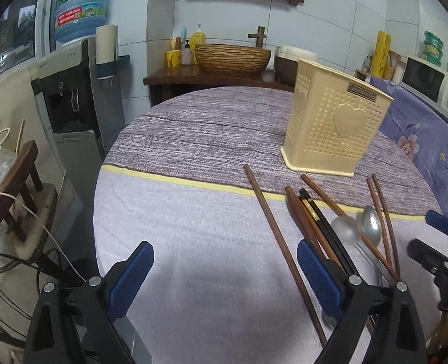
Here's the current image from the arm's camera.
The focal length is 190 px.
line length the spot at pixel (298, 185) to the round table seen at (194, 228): 150 mm.
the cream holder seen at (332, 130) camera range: 217 mm.
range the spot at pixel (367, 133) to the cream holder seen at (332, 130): 64 mm.
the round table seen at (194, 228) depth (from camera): 186 mm.
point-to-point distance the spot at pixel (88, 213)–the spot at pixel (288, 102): 1239 mm.
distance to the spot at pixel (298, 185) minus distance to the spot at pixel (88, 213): -725 mm.
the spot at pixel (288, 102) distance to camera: 513 mm.
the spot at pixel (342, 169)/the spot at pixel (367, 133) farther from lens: The spot at pixel (342, 169).
